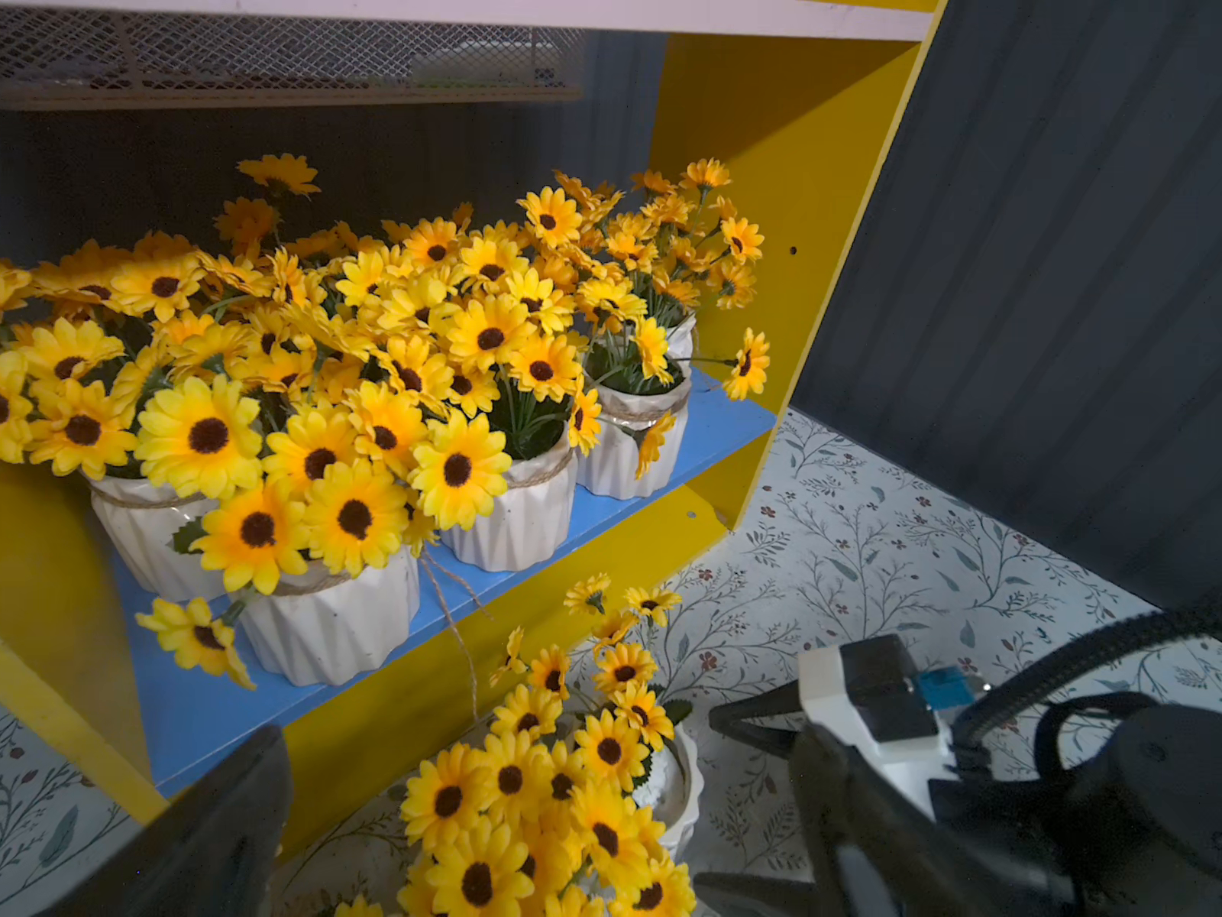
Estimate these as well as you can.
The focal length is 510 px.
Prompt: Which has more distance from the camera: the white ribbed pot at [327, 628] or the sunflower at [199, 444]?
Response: The white ribbed pot

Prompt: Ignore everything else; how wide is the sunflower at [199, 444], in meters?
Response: 0.038 m

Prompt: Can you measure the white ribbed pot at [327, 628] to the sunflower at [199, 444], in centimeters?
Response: 10.5 cm

